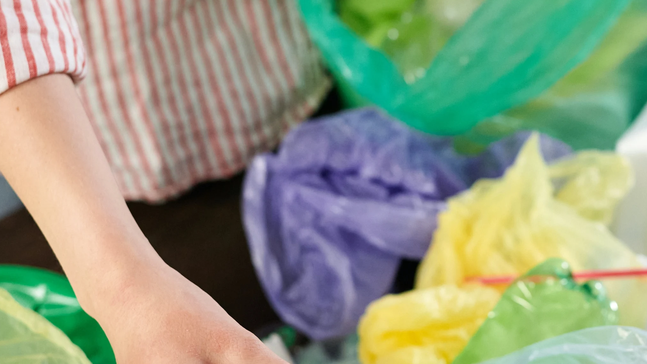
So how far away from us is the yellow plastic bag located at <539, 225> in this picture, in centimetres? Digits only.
126.2
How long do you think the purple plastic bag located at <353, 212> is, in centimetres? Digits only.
20.4
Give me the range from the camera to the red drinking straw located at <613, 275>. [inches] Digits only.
48.1
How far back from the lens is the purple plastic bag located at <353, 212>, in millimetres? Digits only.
1320
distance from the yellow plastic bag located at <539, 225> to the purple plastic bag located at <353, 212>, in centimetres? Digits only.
13.1
